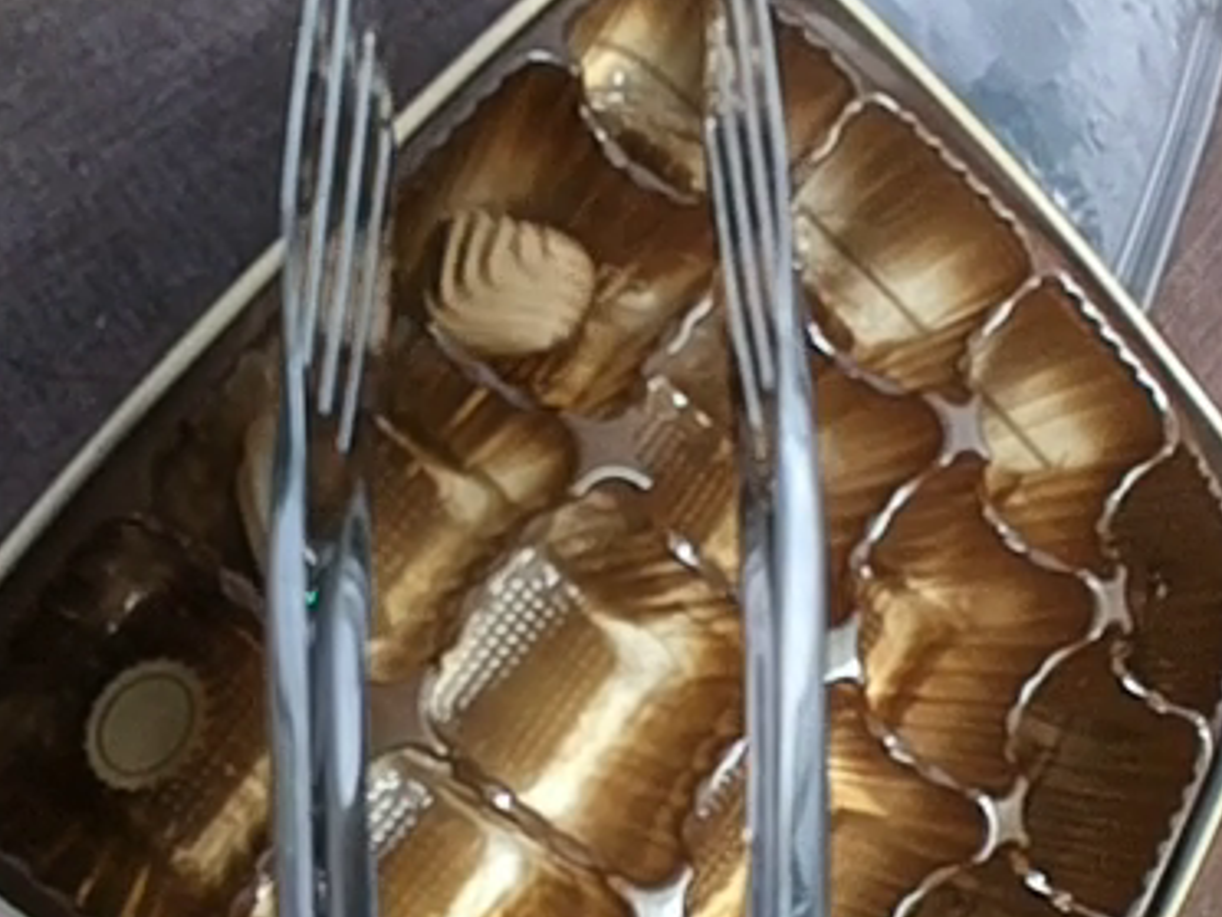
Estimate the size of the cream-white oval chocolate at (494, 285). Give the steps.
Actual size ≈ 2.3 cm
Edge pixels: (438, 269), (586, 312)
Size in pixels = √((586 − 438)² + (312 − 269)²) = 154 px
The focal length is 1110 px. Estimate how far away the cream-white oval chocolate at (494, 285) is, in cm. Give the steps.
Depth = focal length × actual size / size in pixels = 1110 × 2.3 / 154 = 16.6 cm
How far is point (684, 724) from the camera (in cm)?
16.3
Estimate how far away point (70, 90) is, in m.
0.174
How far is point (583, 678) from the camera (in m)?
0.174
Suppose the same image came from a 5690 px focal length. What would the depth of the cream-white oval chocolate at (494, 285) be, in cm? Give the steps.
Depth = focal length × actual size / size in pixels = 5690 × 2.3 / 154 = 85.0 cm
